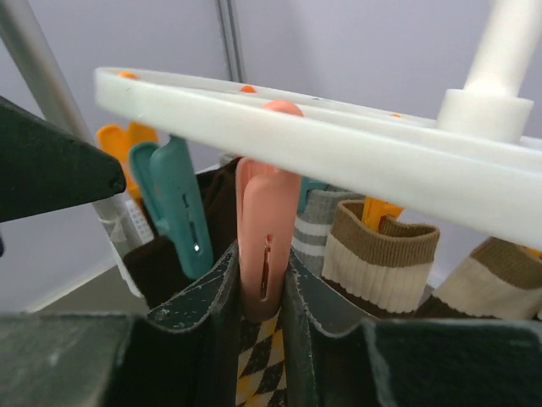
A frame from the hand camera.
Query: how far away is the salmon clip at pixel (264, 237) from point (263, 80)
Result: 66.6 centimetres
Query: Find the depth of the salmon clip at pixel (264, 237).
Result: 10.9 centimetres
Query: distance from camera to point (263, 80)?
Result: 71.4 centimetres
Query: What's the camera's distance to point (34, 170)?
Result: 11.8 centimetres
Query: How far is point (392, 322) from where the picture was taken?
Result: 3.6 centimetres
